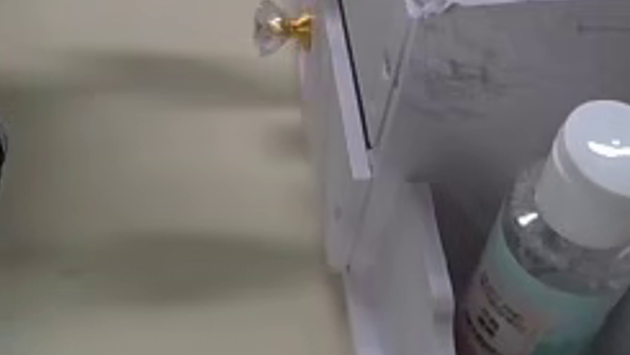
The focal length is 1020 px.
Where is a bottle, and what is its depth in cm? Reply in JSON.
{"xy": [572, 237], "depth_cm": 19.7}
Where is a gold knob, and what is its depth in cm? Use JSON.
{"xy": [273, 27], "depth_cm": 31.6}
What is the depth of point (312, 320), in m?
0.274
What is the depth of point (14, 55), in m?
0.334
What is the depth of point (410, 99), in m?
0.226
